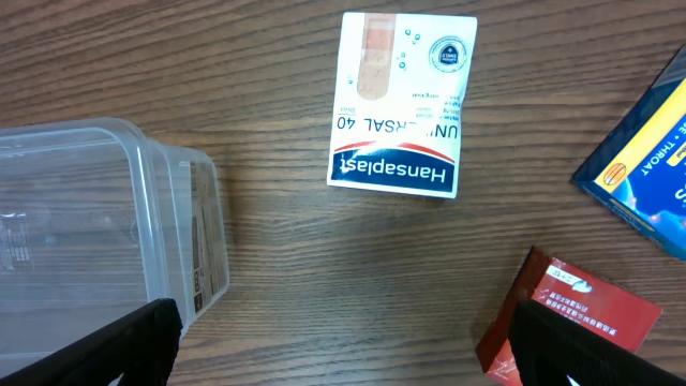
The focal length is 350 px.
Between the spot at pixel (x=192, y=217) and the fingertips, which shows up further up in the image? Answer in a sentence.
In the image, the spot at pixel (x=192, y=217) appears further up.
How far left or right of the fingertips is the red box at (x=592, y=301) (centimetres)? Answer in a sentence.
The arm's lateral step to align the jaws with the red box at (x=592, y=301) is 15.2 centimetres to the right.
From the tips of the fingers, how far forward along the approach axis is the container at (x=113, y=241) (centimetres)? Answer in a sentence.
The container at (x=113, y=241) lies ahead of the gripper tips, along the gripper axis, by 16.2 centimetres.
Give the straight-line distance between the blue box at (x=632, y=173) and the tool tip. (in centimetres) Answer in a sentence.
From the end effector fingertips to the blue box at (x=632, y=173) it is 20.7 centimetres.
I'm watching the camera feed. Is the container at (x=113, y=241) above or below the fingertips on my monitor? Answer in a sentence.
In the frame, the container at (x=113, y=241) is above the fingertips.
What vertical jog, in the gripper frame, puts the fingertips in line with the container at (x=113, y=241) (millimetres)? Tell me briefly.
It's 80 millimetres down.
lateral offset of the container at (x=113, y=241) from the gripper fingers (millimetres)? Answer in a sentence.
The left/right displacement of the container at (x=113, y=241) relative to the tool tip is 183 millimetres to the left.
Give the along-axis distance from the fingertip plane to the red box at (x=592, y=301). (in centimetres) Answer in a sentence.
Looking down the gripper's axis, the fingertips are behind the red box at (x=592, y=301) by 9.1 centimetres.
